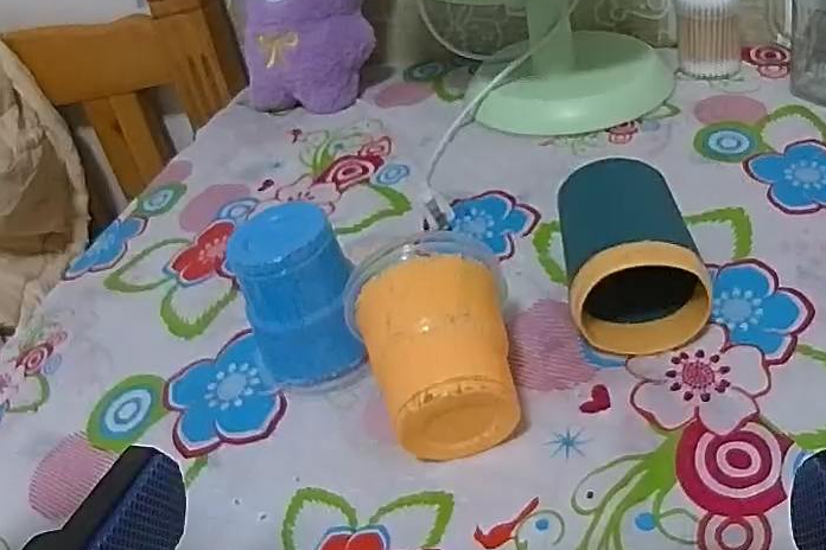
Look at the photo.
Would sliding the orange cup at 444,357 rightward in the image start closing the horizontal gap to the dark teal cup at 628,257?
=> Yes.
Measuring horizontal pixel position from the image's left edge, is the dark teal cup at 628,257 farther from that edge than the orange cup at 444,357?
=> Yes.
